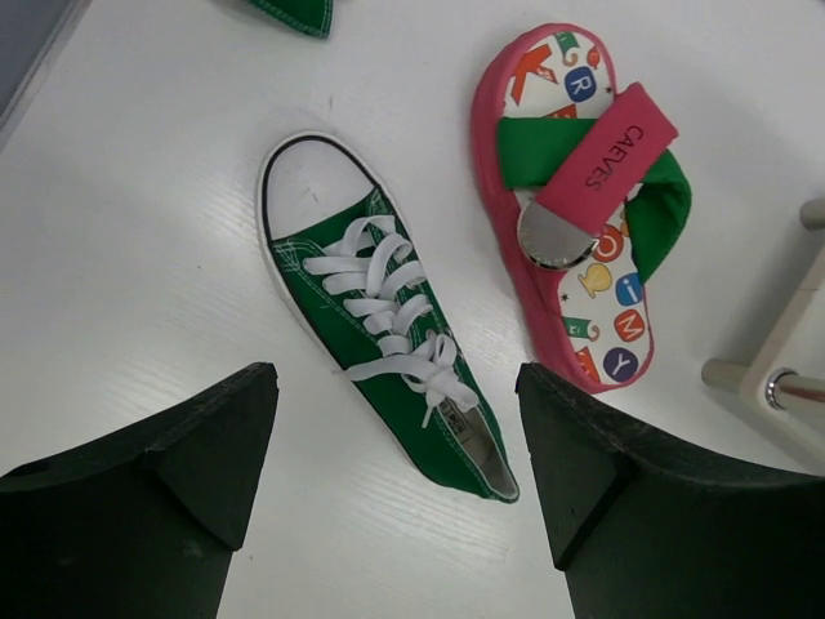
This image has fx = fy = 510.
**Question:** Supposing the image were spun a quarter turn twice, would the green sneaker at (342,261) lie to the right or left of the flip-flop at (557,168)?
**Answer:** right

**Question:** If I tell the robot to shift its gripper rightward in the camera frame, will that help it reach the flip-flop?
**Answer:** yes

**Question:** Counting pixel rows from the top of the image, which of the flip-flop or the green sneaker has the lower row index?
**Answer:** the flip-flop

